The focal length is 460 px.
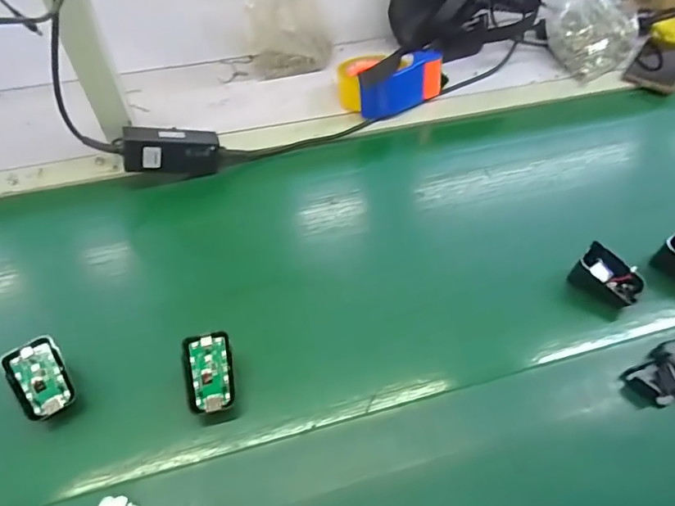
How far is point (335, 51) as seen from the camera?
882 mm

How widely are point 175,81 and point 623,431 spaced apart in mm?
790

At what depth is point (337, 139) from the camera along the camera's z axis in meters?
0.701

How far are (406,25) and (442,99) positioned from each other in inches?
7.53

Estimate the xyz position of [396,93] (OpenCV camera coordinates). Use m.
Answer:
(0.088, -0.240, 0.699)

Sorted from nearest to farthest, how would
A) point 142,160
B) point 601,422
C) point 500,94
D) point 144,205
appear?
1. point 601,422
2. point 142,160
3. point 144,205
4. point 500,94

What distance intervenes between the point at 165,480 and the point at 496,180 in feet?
1.709

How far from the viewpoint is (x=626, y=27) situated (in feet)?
2.536

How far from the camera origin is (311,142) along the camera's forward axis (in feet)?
2.244

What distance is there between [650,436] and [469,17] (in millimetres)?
795

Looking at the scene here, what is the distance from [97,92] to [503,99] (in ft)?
1.978

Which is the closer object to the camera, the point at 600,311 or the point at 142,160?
the point at 600,311

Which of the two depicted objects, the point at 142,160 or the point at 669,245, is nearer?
the point at 669,245

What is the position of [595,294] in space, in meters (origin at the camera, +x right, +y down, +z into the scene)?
(0.270, 0.043, 0.485)

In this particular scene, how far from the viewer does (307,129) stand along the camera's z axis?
0.682 m

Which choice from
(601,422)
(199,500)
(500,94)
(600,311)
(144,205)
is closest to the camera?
(199,500)

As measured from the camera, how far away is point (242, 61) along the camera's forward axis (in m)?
0.842

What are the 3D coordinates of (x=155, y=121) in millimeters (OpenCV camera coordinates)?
(-276, -199, 703)

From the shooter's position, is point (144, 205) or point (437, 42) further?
point (437, 42)

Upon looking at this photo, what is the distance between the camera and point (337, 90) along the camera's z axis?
0.724m

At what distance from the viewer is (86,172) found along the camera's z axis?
2.053 feet

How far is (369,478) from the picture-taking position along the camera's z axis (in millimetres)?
368

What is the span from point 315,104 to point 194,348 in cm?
44.3
